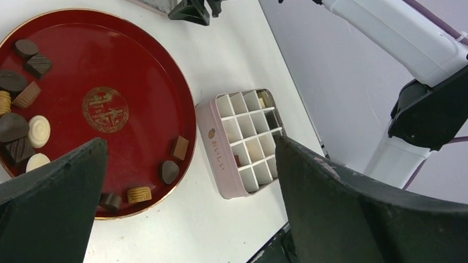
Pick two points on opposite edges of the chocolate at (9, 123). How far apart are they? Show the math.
Actual size ≈ 3.1 cm
Edges: (7, 113), (14, 139)
Apparent size = √((14 − 7)² + (139 − 113)²) = 27 px
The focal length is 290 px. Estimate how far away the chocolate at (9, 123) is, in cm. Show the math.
Distance = focal length × actual size / apparent size = 290 × 3.1 / 27 = 33.3 cm
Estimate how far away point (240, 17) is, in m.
0.749
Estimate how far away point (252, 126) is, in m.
0.548
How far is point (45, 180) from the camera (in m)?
0.088
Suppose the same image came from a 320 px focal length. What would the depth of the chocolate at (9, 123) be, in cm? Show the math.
Distance = focal length × actual size / apparent size = 320 × 3.1 / 27 = 36.7 cm
